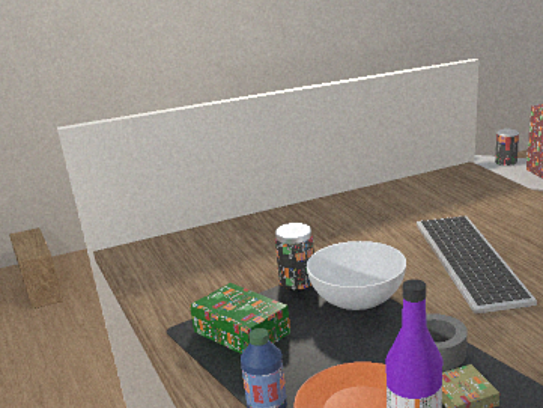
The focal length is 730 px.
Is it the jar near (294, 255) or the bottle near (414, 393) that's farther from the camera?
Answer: The jar is further away.
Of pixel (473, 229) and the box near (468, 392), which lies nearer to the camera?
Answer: The box near (468, 392) is in front.
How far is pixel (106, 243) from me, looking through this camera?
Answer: It's 1.81 m away.
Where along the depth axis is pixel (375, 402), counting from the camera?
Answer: I'd estimate 1.14 m.
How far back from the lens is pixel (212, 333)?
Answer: Estimated at 1.37 m.
